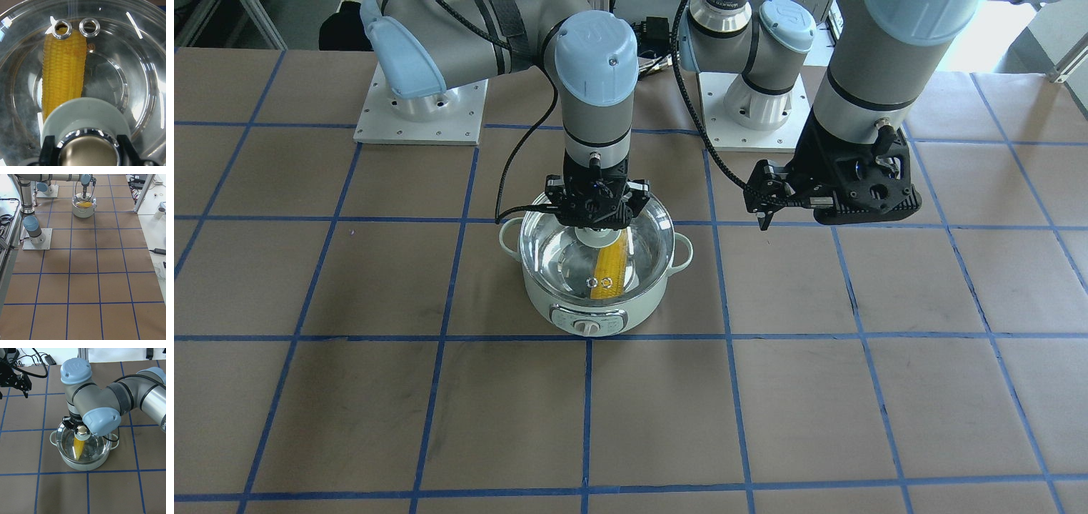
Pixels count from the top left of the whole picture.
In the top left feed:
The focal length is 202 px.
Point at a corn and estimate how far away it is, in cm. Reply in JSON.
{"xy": [62, 72], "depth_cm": 22.6}
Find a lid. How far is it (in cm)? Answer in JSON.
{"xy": [148, 76], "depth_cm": 26.3}
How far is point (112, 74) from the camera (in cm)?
28.9
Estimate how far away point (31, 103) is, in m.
0.262
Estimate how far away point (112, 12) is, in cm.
18.2
